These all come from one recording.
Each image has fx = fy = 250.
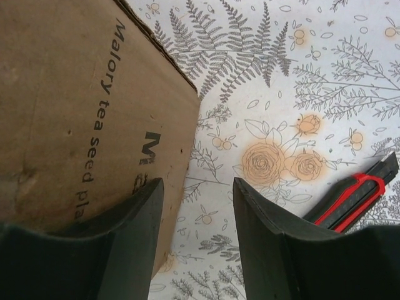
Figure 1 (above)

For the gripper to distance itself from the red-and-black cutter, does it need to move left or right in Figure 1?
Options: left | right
left

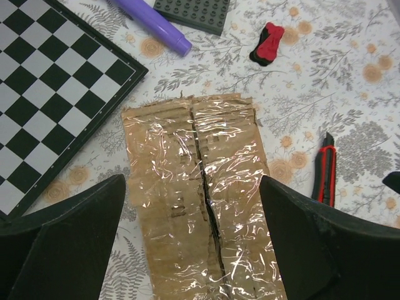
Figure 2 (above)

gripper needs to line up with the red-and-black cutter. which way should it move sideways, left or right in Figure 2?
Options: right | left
right

